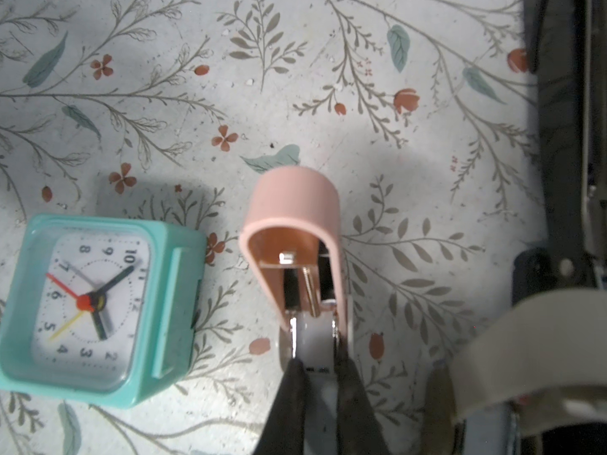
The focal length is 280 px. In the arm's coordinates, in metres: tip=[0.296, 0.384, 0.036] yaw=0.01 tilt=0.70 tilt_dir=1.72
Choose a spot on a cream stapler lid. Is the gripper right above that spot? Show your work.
Cream stapler lid: pixel (563, 343)
Going straight down, the gripper lands at: (325, 356)
Gap right in the picture ≈ 0.050 m
Gap up in the picture ≈ 0.018 m
Picture right, in the arm's axes = (cos(yaw), sin(yaw)) = (cos(0.01), sin(0.01)) = (1.000, 0.010)
Picture up, in the arm's axes = (-sin(yaw), cos(yaw)) = (-0.010, 1.000)
Move = gap right × picture right + gap up × picture up = 0.050 × (1.000, 0.010) + 0.018 × (-0.010, 1.000) = (0.050, 0.018) m
Goal = tip + move = (0.296, 0.384) + (0.050, 0.018) = (0.346, 0.402) m
Length of the move = √(0.050² + 0.018²) = 0.053 m
Lined up (within 0.02 m)? 0.053 ≥ 0.02, so no
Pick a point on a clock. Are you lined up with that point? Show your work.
Clock: pixel (85, 304)
Going straight down, the gripper lands at: (325, 356)
Gap right in the picture ≈ -0.084 m
Gap up in the picture ≈ 0.022 m
Picture right, in the arm's axes = (cos(yaw), sin(yaw)) = (cos(0.01), sin(0.01)) = (1.000, 0.010)
Picture up, in the arm's axes = (-sin(yaw), cos(yaw)) = (-0.010, 1.000)
Move = gap right × picture right + gap up × picture up = -0.084 × (1.000, 0.010) + 0.022 × (-0.010, 1.000) = (-0.084, 0.021) m
Goal = tip + move = (0.296, 0.384) + (-0.084, 0.021) = (0.212, 0.405) m
Length of the move = √((-0.084)² + 0.021²) = 0.087 m
Lined up (within 0.02 m)? 0.087 ≥ 0.02, so no
